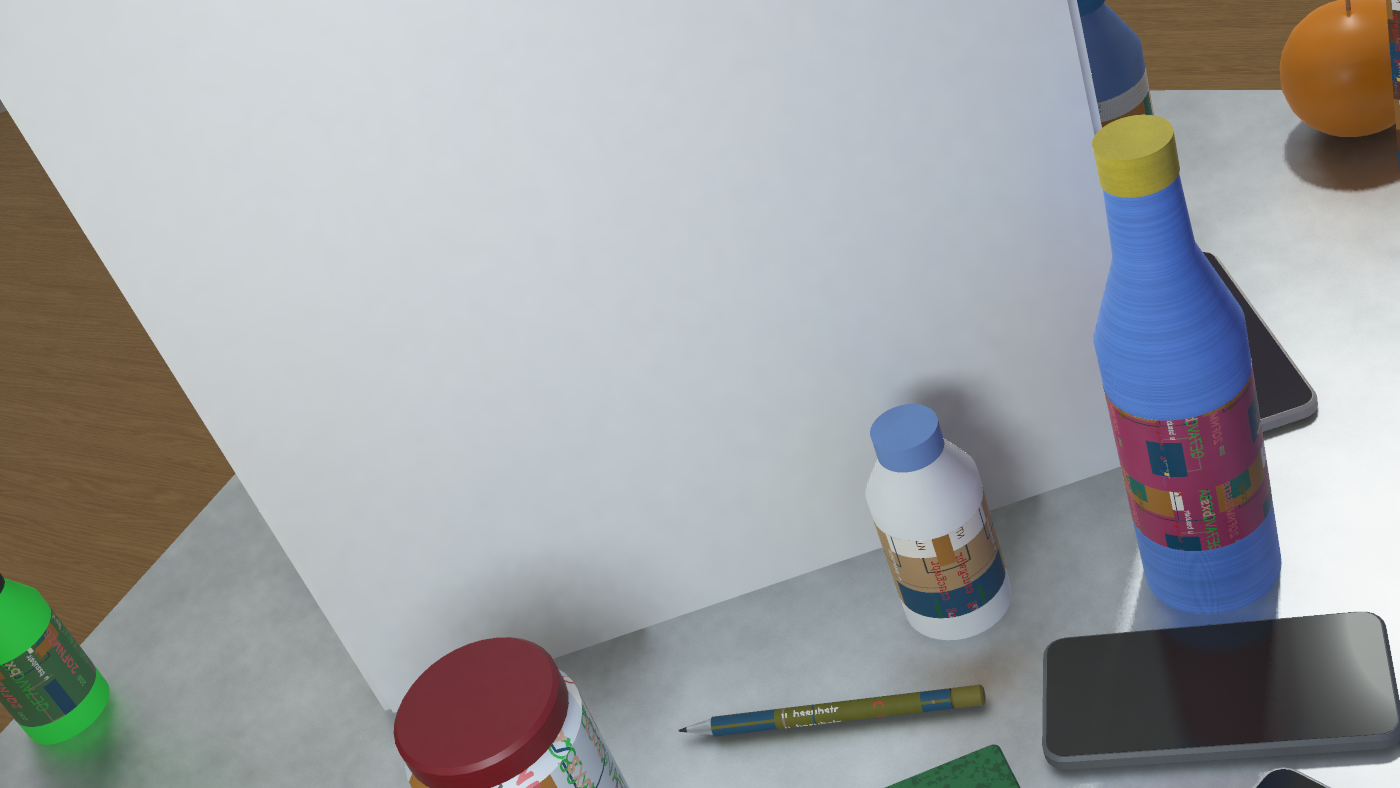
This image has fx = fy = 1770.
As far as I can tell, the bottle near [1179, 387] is 69.7 cm from the camera.
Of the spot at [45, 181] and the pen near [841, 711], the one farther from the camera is the spot at [45, 181].
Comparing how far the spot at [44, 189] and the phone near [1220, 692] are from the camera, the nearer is the phone near [1220, 692].
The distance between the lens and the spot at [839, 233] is 76.2 cm.
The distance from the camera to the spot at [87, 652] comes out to 100.3 cm.
